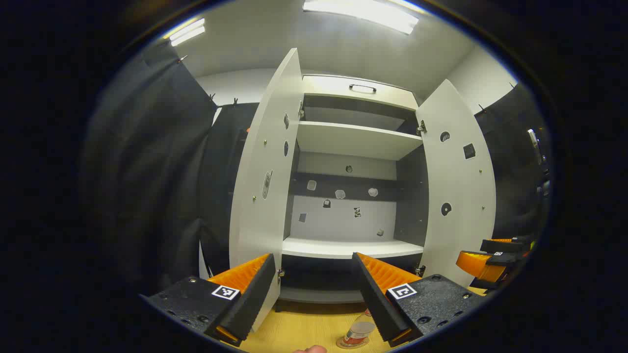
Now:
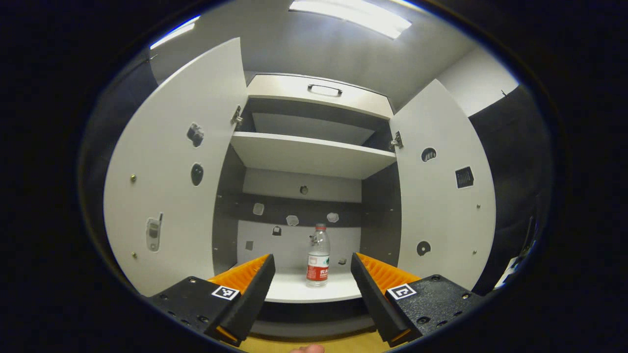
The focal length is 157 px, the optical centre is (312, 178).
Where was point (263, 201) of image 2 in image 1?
[315, 178]
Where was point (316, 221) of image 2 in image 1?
[359, 195]
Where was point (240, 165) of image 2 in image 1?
[297, 149]
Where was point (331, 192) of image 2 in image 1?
[372, 171]
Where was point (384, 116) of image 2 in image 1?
[411, 108]
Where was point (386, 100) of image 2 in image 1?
[412, 95]
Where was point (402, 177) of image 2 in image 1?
[427, 156]
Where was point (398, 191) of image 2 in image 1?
[425, 167]
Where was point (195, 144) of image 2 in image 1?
[286, 127]
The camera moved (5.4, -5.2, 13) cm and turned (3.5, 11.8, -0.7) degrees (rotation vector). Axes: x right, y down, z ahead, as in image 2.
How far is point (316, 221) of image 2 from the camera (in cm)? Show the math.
Match in image 1: (359, 195)
Lens distortion: too large to triangulate
Estimated depth ~ 56.8 cm
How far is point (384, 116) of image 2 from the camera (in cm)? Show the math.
Match in image 1: (411, 108)
Lens distortion: too large to triangulate
Estimated depth ~ 43.4 cm
